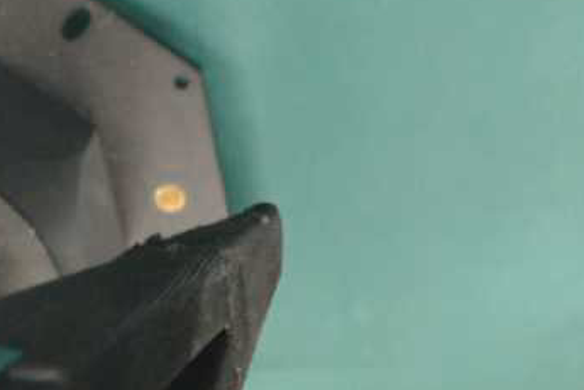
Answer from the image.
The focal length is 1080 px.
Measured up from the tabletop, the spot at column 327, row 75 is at 0.0 cm.
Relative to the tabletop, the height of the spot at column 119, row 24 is 1.8 cm.
